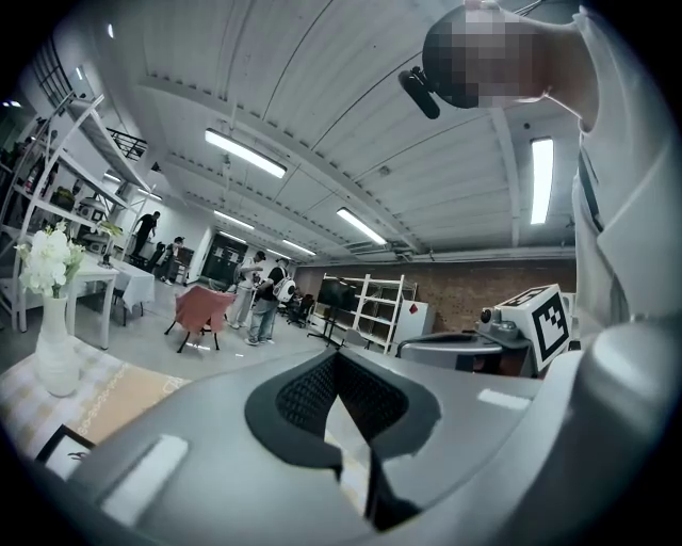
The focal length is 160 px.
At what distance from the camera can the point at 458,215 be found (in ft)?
7.310

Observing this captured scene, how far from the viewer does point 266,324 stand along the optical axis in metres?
2.814

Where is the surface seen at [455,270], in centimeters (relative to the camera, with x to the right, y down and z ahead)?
(253.0, 2.7, 297.3)

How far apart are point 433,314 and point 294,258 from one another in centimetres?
451.1

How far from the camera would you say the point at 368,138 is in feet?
5.047

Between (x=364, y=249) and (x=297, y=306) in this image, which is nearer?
(x=364, y=249)

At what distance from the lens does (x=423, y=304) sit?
2.718 meters

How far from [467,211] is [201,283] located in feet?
23.781

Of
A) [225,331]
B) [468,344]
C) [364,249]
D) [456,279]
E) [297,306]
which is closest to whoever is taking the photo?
[468,344]

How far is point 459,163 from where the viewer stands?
4.605 feet

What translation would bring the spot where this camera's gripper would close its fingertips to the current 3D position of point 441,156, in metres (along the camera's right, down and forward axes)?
(1.191, -1.344, 1.312)

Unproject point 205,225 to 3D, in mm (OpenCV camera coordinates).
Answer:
(-4368, -1450, 4390)

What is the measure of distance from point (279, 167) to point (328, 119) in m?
0.859

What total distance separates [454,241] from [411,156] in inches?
89.01

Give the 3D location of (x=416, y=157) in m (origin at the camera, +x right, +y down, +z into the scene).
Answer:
(0.946, -1.332, 1.576)

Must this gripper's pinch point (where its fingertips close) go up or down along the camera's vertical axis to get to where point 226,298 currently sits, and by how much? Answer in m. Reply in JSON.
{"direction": "down", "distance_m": 0.304}

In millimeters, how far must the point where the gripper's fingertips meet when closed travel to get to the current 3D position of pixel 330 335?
4594

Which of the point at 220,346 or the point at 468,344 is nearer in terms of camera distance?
the point at 468,344

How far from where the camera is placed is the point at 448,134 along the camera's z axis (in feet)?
3.789

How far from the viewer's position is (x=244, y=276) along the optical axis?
3056 mm

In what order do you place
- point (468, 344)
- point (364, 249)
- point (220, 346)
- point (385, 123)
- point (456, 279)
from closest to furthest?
point (468, 344), point (385, 123), point (220, 346), point (456, 279), point (364, 249)

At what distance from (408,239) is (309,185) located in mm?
2248

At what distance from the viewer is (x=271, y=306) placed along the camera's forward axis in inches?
107.72

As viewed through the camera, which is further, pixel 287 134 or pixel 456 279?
pixel 456 279

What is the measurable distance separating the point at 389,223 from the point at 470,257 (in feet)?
5.885

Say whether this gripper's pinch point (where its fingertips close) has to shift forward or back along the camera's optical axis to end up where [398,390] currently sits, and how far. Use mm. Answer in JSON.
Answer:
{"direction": "back", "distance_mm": 52}

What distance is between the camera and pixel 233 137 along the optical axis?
1.699m
